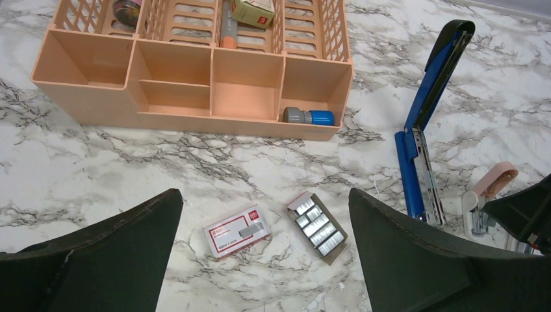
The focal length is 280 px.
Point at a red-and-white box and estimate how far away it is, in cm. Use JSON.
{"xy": [237, 230], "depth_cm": 31.6}
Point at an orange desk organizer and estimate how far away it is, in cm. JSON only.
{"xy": [195, 85], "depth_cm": 32.0}
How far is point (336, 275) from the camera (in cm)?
33.4
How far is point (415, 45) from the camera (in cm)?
48.7
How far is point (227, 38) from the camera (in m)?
0.396
